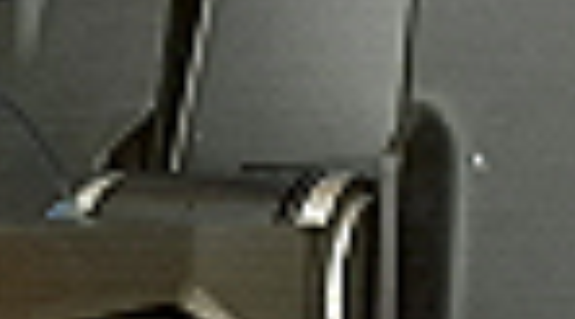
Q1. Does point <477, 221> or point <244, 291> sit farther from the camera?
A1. point <477, 221>

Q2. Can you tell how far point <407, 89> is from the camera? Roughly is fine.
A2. 438 mm

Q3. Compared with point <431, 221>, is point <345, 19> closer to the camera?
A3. no

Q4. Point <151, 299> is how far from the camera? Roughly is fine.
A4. 272 mm

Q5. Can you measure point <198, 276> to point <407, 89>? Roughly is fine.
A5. 205 mm

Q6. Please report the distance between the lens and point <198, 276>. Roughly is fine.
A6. 292 mm

